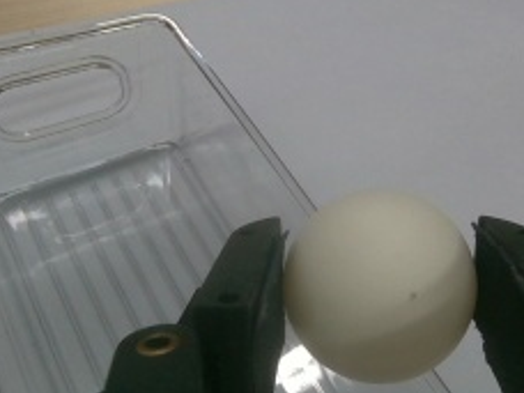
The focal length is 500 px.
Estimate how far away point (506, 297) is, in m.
0.083
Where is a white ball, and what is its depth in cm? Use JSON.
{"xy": [380, 274], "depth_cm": 8.5}
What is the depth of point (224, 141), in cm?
26.2
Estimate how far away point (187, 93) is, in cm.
21.1
